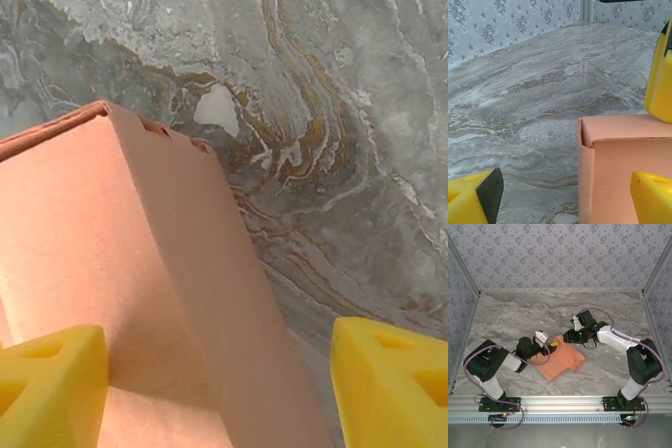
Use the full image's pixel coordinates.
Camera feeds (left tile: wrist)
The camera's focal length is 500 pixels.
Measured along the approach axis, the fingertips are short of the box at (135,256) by 0.4 inches.
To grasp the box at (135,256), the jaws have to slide left.
